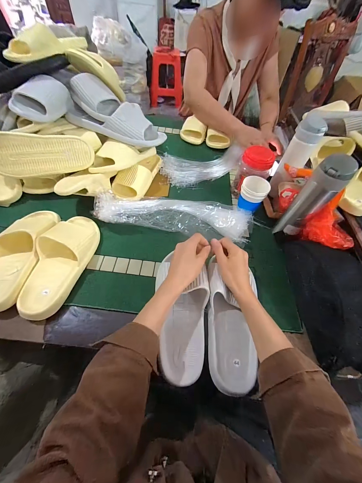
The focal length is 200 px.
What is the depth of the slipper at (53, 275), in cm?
42.7
